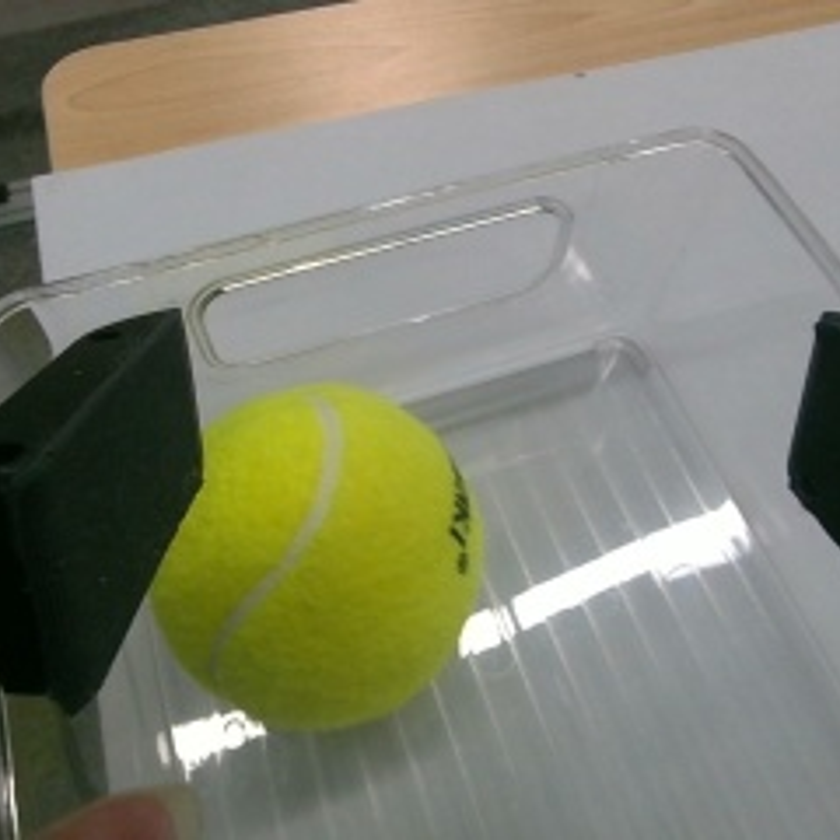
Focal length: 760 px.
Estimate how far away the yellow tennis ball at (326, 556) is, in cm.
14.2
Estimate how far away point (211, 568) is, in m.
0.132
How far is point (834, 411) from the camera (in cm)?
9.2
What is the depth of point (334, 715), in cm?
14.0
